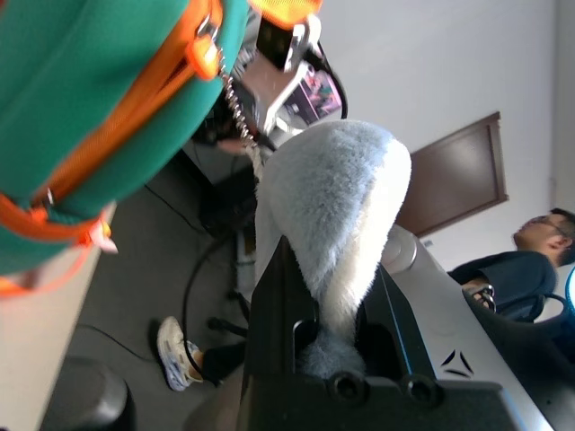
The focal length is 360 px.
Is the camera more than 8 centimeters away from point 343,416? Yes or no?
no
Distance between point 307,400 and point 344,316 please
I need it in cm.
The direct distance between point 307,400 and point 344,316 works out to 3.2 centimeters.
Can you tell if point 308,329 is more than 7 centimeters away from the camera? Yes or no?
yes
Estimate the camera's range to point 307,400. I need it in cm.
Looking through the camera, point 307,400 is about 5.9 centimeters away.
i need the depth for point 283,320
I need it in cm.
Point 283,320 lies at roughly 8.3 centimeters from the camera.
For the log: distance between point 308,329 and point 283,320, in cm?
The Euclidean distance from point 308,329 to point 283,320 measures 0.7 centimeters.
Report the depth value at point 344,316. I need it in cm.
Point 344,316 sits 8.9 centimeters from the camera.
